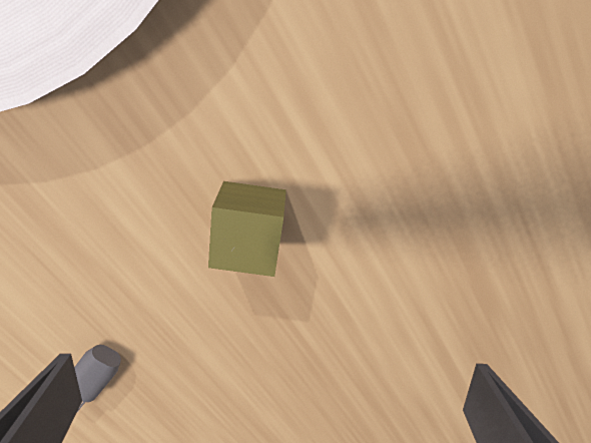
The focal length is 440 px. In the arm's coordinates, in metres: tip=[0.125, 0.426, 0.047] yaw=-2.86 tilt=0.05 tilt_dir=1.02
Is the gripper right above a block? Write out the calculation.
Block: at (246, 229)
Going straight down, the gripper lands at: (285, 226)
Gap right in the picture ≈ -0.013 m
Gap up in the picture ≈ 0.012 m
Picture right, in the arm's axes = (cos(yaw), sin(yaw)) = (cos(-2.86), sin(-2.86)) = (-0.961, -0.278)
Picture up, in the arm's axes = (-sin(yaw), cos(yaw)) = (0.278, -0.961)
Move = gap right × picture right + gap up × picture up = -0.013 × (-0.961, -0.278) + 0.012 × (0.278, -0.961) = (0.016, -0.008) m
Target = tip + move = (0.125, 0.426) + (0.016, -0.008) = (0.141, 0.418) m
Length of the move = √(0.016² + (-0.008)²) = 0.018 m
Lined up (within 0.02 m)? 0.018 < 0.02, so yes
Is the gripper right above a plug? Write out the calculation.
Plug: at (96, 371)
Going straight down, the gripper lands at: (285, 226)
Gap right in the picture ≈ -0.087 m
Gap up in the picture ≈ -0.076 m
Picture right, in the arm's axes = (cos(yaw), sin(yaw)) = (cos(-2.86), sin(-2.86)) = (-0.961, -0.278)
Picture up, in the arm's axes = (-sin(yaw), cos(yaw)) = (0.278, -0.961)
Move = gap right × picture right + gap up × picture up = -0.087 × (-0.961, -0.278) + (-0.076) × (0.278, -0.961) = (0.062, 0.097) m
Target = tip + move = (0.125, 0.426) + (0.062, 0.097) = (0.187, 0.523) m
Length of the move = √(0.062² + 0.097²) = 0.115 m
Lined up (within 0.02 m)? 0.115 ≥ 0.02, so no
